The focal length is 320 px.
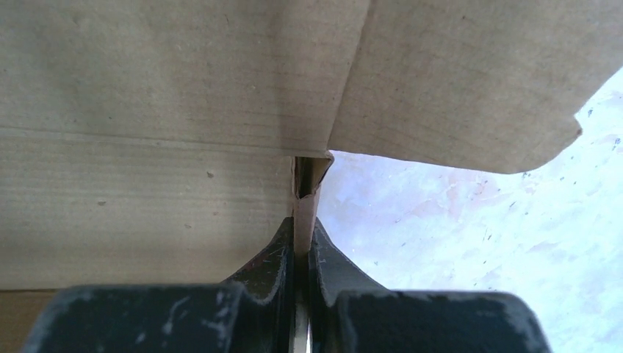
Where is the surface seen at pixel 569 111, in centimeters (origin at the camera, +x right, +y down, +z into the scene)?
(12.4, -3.2, 15.1)

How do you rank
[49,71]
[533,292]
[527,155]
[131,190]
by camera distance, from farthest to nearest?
[533,292]
[527,155]
[131,190]
[49,71]

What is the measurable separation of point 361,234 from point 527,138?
0.304ft

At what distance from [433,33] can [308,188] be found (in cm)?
7.7

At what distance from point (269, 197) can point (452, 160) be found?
0.294 feet

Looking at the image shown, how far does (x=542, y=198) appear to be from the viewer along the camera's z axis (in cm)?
17.8

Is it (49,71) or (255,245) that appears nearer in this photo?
(49,71)

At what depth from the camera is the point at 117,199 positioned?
5.37 inches

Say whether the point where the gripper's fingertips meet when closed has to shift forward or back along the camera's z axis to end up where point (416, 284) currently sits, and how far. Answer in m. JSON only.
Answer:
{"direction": "forward", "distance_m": 0.044}

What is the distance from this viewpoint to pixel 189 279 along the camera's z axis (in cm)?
16.2

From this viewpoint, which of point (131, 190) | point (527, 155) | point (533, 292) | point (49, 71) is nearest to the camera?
point (49, 71)

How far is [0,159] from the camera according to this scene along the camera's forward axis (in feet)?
0.401

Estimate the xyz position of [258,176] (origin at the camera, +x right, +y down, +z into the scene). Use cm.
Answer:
(-2.4, -0.1, 14.2)

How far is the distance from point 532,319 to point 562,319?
27.5 centimetres

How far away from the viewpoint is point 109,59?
0.109 m

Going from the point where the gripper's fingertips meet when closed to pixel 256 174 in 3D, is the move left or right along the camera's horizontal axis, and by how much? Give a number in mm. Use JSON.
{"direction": "left", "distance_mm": 20}

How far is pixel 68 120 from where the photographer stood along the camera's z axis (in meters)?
0.118

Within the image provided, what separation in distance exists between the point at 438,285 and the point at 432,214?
5.6cm

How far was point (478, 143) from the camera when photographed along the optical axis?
0.482 ft

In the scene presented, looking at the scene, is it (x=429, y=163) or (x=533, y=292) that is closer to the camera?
(x=429, y=163)

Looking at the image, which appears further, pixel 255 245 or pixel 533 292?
pixel 533 292

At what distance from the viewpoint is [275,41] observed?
0.111 meters

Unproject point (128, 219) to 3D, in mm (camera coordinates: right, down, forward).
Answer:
(-82, 18, 142)

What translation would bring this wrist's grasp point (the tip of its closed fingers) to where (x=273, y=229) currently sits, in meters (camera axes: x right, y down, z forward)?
(-0.015, 0.005, 0.007)

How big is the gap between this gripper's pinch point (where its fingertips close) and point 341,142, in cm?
4.1

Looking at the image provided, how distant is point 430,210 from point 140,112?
0.144 metres

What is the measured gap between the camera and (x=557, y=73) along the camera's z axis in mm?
138
